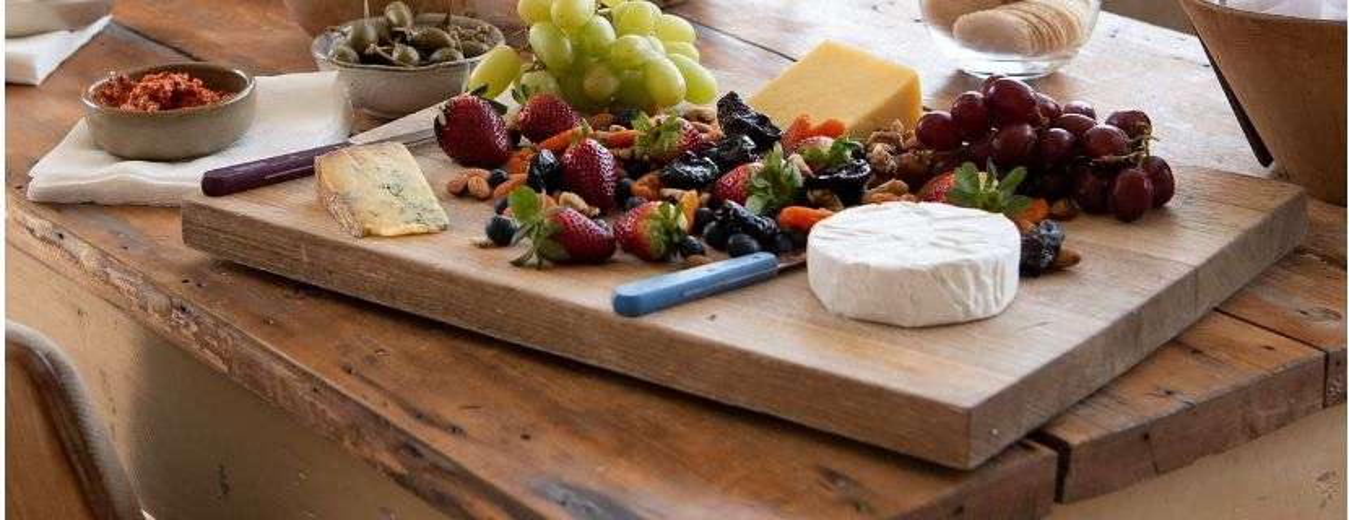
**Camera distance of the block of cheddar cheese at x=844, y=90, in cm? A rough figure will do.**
Roughly 190 cm.

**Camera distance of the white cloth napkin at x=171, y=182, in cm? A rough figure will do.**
Roughly 191 cm.

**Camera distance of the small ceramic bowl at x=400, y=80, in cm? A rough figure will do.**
Roughly 205 cm.

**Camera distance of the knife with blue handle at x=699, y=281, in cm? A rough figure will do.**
Roughly 163 cm.

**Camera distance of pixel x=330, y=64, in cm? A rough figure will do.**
Roughly 208 cm.

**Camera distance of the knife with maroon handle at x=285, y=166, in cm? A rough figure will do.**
Roughly 184 cm.

